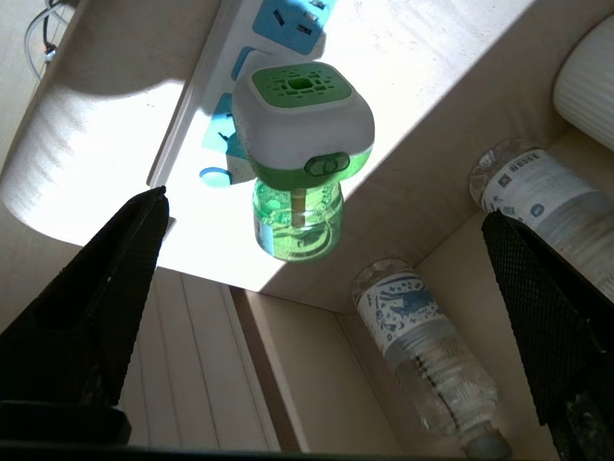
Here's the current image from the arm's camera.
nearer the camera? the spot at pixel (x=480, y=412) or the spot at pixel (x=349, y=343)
spot at pixel (x=480, y=412)
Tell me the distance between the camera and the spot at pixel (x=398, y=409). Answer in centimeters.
38.8
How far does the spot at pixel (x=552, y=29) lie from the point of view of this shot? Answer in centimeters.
30.3
